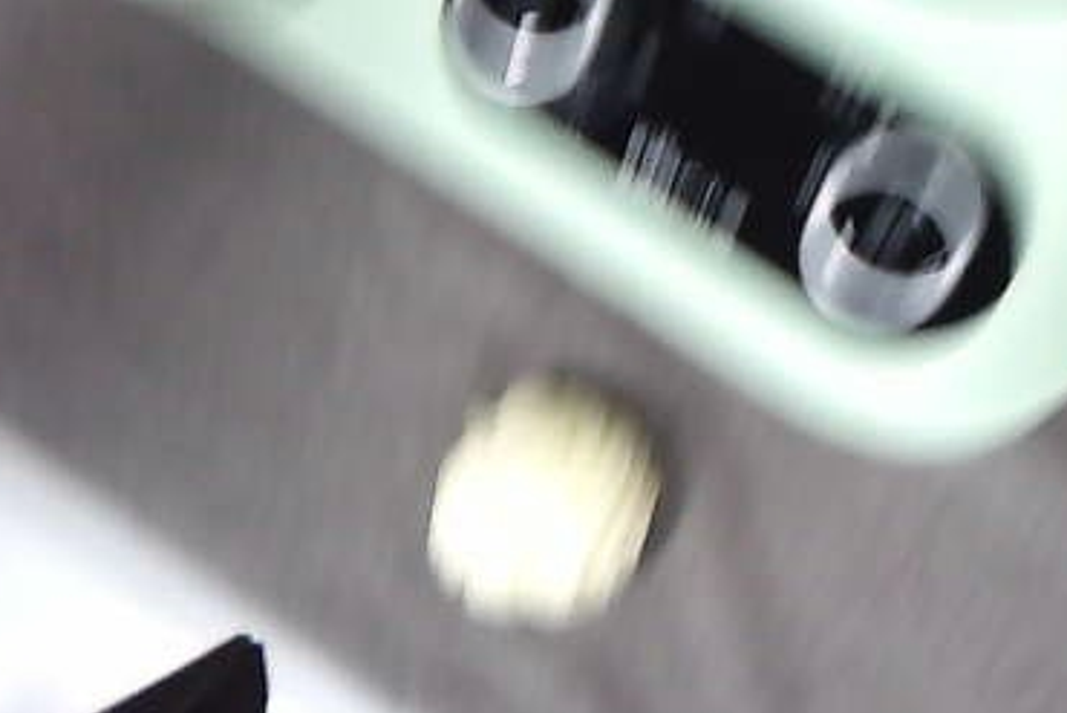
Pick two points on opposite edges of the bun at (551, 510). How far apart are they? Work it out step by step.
Actual span: about 5.9 cm
Edges: (448, 450), (642, 563)
Span in pixels = sqrt((642 - 448)^2 + (563 - 450)^2) = 225 px
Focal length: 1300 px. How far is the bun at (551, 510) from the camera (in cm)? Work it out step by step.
Depth = focal length * actual span / span in pixels = 1300 * 5.9 / 225 = 34.1 cm
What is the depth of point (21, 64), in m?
0.352
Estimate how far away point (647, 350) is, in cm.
33.3
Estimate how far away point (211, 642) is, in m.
0.354
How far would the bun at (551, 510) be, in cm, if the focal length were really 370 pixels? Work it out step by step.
Depth = focal length * actual span / span in pixels = 370 * 5.9 / 225 = 9.7 cm
